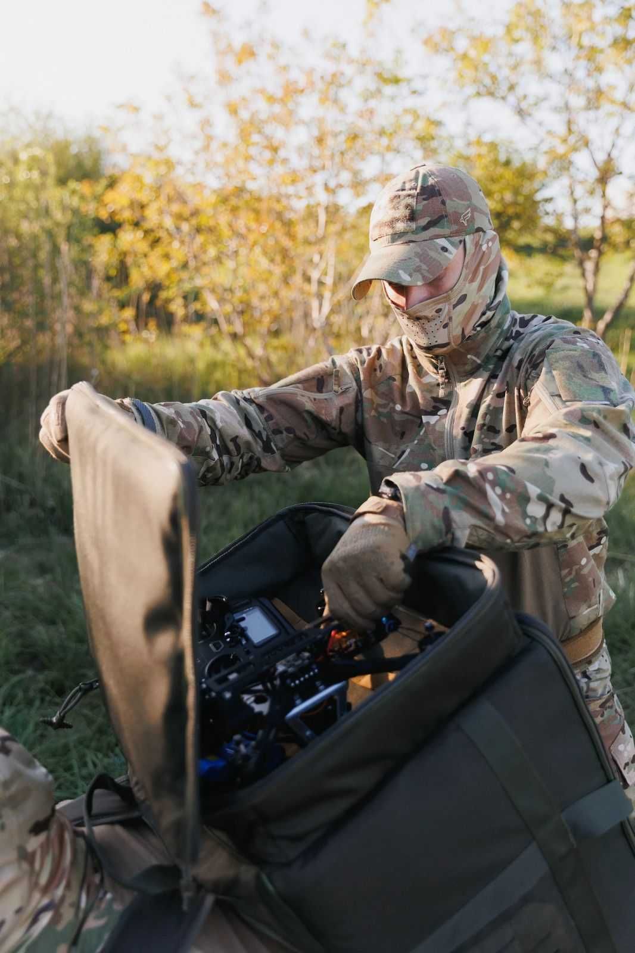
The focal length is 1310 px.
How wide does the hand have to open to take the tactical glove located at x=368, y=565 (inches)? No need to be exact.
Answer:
Around 4 inches.
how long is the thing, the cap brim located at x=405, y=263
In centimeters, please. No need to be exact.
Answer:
Around 19 centimeters.
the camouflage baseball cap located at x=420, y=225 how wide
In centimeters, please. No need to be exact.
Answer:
Around 16 centimeters.
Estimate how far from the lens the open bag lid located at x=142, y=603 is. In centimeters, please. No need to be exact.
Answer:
Around 157 centimeters.
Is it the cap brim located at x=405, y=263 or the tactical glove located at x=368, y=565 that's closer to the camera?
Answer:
The tactical glove.
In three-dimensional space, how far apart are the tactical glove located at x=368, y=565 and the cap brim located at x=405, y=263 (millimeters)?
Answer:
Around 662 millimeters.
